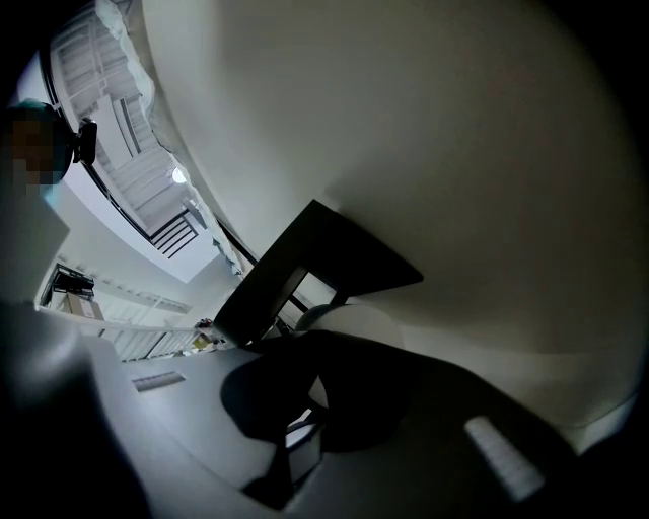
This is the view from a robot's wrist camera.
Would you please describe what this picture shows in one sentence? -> A tilted, wide-angle view of a dim indoor space shows dark angular shapes in front of a large pale wall, with a brighter ceiling area and a partly visible person at the left.
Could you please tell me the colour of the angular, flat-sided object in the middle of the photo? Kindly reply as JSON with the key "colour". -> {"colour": "black"}
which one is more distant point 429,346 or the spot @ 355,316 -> point 429,346
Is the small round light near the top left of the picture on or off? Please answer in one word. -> On
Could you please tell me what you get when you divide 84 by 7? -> It is twelve.
